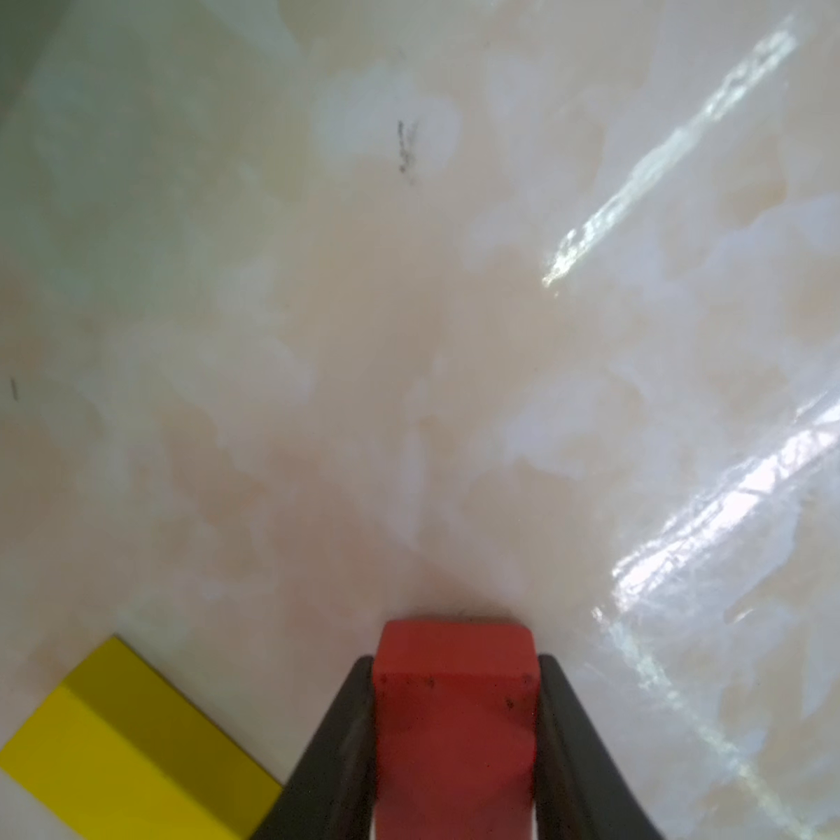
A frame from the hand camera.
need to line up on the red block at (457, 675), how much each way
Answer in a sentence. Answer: To aim the arm at the red block at (457, 675), jog it 0.0 in right and 0.5 in up.
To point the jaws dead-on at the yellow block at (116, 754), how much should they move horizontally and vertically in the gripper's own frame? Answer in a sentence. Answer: To line the gripper up with the yellow block at (116, 754), it should move 2.8 in left and 0.7 in down.
